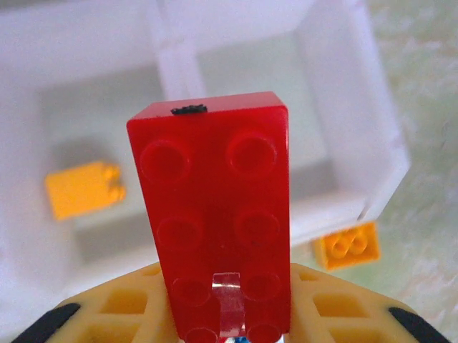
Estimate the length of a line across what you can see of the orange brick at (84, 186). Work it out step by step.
Actual size: about 3.1 cm
Edge pixels: (79, 167), (92, 211)
Apparent size = sqrt((92 - 79)^2 + (211 - 167)^2) = 46 px
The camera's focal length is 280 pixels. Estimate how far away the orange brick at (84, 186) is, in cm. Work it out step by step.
Distance from the camera = focal length * actual size / apparent size = 280 * 3.1 / 46 = 18.9 cm
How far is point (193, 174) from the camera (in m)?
0.06
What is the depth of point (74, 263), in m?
0.20
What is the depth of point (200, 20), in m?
0.18
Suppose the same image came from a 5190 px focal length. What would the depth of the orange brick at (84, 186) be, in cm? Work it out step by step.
Distance from the camera = focal length * actual size / apparent size = 5190 * 3.1 / 46 = 349.8 cm
